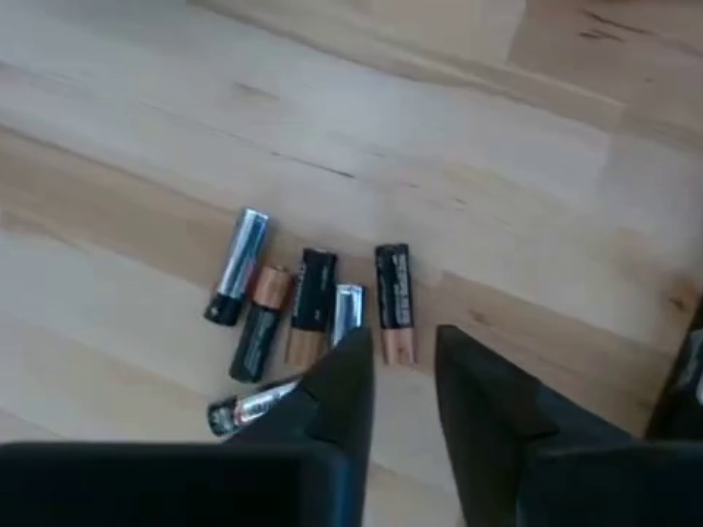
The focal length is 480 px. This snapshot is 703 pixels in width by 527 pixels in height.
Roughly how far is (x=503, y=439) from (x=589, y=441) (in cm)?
1.5

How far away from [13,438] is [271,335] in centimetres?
13.3

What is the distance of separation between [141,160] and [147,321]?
70 millimetres

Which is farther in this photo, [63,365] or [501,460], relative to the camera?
[63,365]

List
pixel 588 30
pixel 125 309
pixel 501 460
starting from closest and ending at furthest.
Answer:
pixel 501 460 < pixel 588 30 < pixel 125 309

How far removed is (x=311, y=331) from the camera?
0.19 metres

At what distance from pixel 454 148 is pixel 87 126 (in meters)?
0.16

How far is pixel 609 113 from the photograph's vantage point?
0.19 meters

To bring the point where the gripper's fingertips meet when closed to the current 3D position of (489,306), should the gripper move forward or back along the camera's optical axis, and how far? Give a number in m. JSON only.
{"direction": "forward", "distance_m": 0.087}

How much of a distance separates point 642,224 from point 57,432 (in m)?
0.27

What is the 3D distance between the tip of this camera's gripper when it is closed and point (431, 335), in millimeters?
93

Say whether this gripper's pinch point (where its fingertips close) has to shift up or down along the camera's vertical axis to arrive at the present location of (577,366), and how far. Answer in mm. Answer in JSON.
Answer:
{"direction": "down", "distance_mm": 22}

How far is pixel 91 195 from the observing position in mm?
210

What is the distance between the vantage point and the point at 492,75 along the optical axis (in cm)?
19.4

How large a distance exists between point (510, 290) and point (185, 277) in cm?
13.7

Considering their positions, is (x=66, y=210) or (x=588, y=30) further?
(x=66, y=210)

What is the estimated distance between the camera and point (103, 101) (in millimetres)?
209

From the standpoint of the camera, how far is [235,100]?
0.20 metres

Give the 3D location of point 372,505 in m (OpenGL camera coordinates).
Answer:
(0.009, -0.103, -0.202)

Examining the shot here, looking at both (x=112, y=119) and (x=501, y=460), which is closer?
(x=501, y=460)

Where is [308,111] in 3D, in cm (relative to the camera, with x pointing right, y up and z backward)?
(-1.8, 6.3, -20.1)

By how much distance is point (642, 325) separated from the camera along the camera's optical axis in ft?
0.62

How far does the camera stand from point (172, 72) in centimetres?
20.6

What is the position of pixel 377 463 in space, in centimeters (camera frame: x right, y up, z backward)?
(1.1, -8.5, -20.1)

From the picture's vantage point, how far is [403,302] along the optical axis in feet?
0.62

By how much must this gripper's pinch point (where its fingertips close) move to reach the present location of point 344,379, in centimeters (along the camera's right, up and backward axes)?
(-1.3, 0.1, 3.0)

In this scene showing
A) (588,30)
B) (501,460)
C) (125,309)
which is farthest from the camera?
(125,309)
